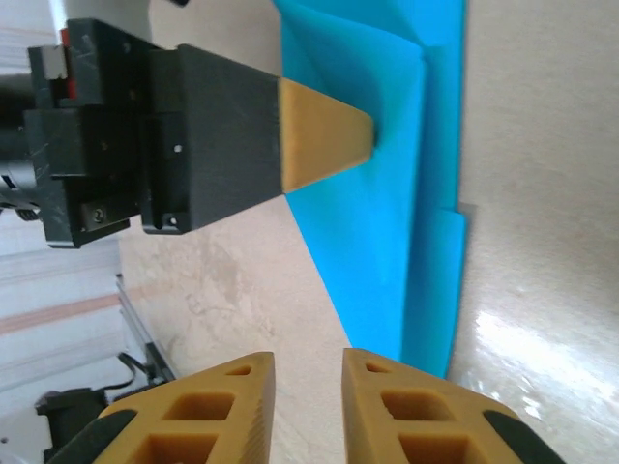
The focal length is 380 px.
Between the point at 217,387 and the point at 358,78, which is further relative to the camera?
the point at 358,78

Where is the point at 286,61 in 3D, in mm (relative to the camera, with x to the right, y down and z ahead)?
(-10, -81, 183)

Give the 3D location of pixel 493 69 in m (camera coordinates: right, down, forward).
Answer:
(0.053, -0.046, 0.108)

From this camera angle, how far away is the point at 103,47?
108mm

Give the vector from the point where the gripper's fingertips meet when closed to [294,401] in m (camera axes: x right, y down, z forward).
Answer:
(-0.009, 0.073, 0.141)

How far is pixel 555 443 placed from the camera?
0.111 meters

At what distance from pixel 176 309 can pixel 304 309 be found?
25.6 centimetres

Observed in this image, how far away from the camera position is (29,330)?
2.140 feet

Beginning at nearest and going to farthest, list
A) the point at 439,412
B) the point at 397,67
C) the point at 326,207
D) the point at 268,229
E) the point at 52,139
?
the point at 439,412
the point at 52,139
the point at 397,67
the point at 326,207
the point at 268,229

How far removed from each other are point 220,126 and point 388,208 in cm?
6.8

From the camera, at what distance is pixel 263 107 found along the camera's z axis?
0.382 ft

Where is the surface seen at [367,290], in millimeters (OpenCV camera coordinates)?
(26, 26, 163)

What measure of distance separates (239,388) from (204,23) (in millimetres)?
249

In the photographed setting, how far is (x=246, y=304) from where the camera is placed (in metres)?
0.269

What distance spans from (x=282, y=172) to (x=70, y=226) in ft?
0.216

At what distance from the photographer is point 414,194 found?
0.438 ft

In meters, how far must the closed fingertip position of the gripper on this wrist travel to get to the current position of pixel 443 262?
0.063

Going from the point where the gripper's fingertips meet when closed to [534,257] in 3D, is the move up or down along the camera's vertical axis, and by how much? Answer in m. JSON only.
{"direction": "up", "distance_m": 0.026}

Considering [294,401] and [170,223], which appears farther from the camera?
[294,401]

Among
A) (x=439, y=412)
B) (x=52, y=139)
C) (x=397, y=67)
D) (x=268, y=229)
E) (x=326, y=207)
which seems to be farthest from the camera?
(x=268, y=229)

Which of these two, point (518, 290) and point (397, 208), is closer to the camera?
point (518, 290)

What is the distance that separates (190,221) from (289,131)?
4.7cm

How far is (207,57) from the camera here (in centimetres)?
11.5

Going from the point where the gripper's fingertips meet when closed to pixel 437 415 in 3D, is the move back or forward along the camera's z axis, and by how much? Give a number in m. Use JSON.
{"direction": "back", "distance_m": 0.025}

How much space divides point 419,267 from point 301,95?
7.3 cm

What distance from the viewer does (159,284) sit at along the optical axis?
1.521ft

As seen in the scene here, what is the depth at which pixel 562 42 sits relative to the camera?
9.4 centimetres
